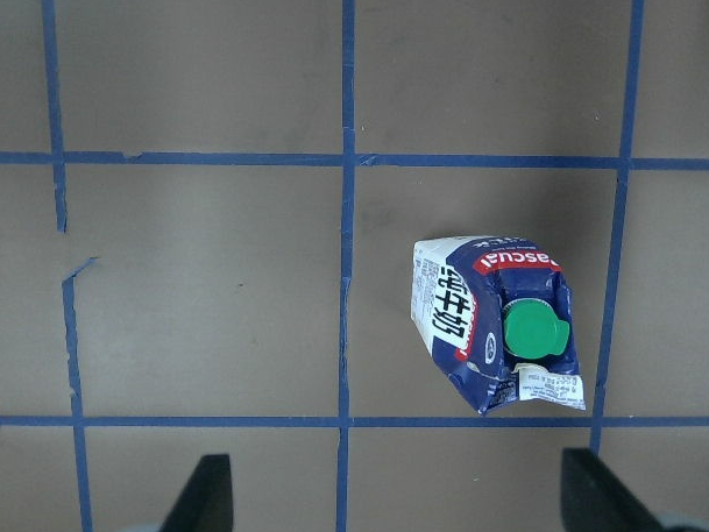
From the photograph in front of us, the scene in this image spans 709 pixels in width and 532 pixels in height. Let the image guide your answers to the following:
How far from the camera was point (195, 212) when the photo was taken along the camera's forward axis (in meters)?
0.464

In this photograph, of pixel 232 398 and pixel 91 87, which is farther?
pixel 232 398

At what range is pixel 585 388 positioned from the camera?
50.2 centimetres

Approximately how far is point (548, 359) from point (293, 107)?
0.286m

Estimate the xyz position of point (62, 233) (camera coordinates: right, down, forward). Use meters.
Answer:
(-0.251, -0.028, 0.465)

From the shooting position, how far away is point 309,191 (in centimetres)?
46.3

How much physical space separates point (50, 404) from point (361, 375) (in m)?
0.285

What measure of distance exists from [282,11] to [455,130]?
172mm

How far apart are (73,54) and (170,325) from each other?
0.238 meters

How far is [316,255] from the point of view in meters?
0.473

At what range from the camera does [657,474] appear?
20.43 inches

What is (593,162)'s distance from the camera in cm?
46.5

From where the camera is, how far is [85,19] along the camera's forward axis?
17.13 inches

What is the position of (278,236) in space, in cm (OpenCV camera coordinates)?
(-6.6, -2.5, 46.9)

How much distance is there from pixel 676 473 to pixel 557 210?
28.7 cm

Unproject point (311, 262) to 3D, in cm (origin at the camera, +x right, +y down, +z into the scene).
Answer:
(-3.8, -0.3, 47.4)

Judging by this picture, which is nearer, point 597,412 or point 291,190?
point 291,190

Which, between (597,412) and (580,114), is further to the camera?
(597,412)

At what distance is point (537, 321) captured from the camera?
290 mm

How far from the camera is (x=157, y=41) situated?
0.439 meters

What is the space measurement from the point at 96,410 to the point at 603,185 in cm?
49.5
